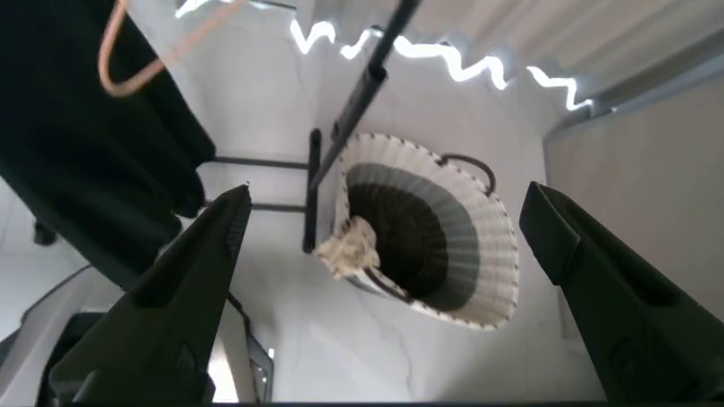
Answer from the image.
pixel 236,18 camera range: 1.222 meters.
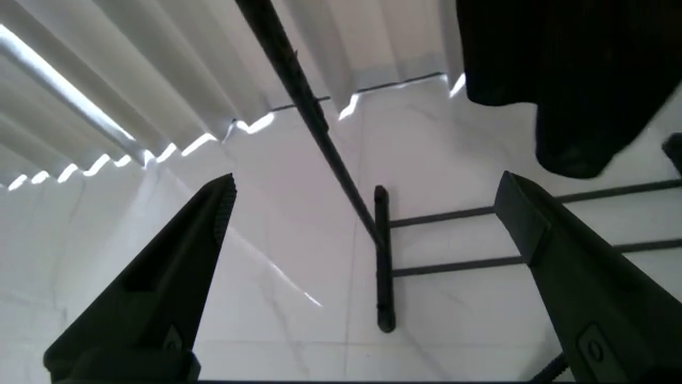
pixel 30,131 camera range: 1.438 meters.
